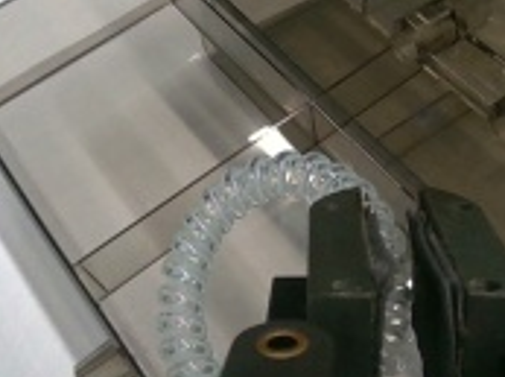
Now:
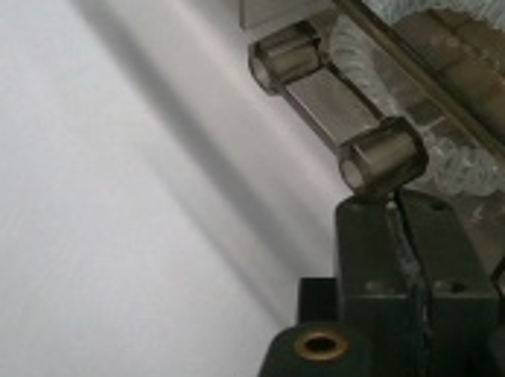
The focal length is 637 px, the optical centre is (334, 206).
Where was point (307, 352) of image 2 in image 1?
on the gripper
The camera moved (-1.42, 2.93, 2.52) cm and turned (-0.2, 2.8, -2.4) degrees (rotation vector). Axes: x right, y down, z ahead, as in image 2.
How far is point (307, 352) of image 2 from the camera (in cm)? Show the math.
In image 1: it moves with the camera, so can't triangulate
Depth by eye ≈ 6.9 cm
